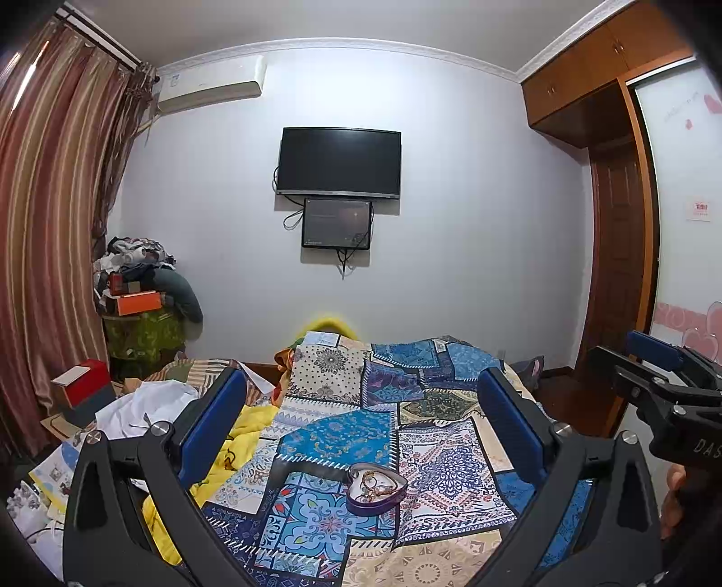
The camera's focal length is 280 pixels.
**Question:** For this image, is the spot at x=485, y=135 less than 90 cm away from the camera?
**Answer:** No.

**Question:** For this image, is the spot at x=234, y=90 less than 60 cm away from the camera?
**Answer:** No.

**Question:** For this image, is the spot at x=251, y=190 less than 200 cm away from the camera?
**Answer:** Yes.

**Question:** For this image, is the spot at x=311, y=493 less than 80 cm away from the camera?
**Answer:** Yes.

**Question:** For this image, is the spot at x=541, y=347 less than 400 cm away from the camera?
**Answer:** Yes.

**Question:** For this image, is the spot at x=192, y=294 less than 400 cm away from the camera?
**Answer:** Yes.

